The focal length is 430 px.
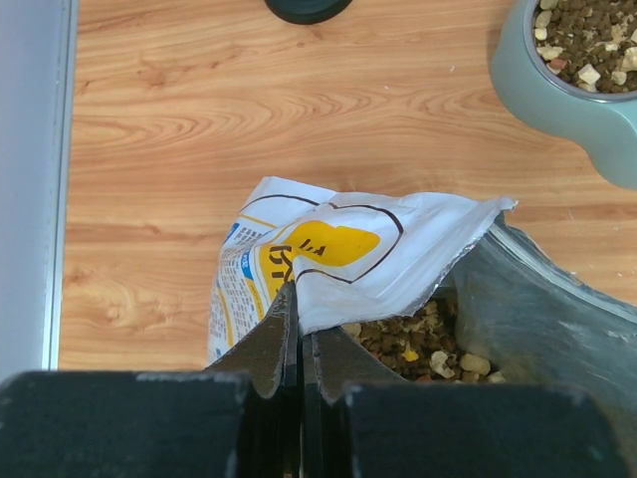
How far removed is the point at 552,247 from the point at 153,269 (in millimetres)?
392

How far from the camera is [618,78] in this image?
1.181 feet

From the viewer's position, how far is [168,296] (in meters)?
0.45

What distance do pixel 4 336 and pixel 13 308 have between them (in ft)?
0.10

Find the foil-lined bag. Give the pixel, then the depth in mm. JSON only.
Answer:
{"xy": [343, 254], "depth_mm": 139}

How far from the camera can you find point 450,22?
0.42 metres

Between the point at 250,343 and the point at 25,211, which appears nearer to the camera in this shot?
the point at 250,343

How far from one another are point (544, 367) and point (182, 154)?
0.39 meters

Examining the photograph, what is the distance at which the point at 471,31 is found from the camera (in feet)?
1.38

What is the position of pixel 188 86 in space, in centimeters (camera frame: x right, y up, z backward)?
(-14.3, 16.8, -46.8)

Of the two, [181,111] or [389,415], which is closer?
[389,415]

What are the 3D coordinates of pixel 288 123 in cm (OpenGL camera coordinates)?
(-3.2, 11.8, -44.4)

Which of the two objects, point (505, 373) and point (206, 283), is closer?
point (505, 373)

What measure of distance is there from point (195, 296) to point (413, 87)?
30.4cm

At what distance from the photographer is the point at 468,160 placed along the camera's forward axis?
1.343 feet

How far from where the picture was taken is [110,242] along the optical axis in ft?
1.53

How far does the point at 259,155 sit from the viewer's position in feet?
1.46

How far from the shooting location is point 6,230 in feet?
1.52
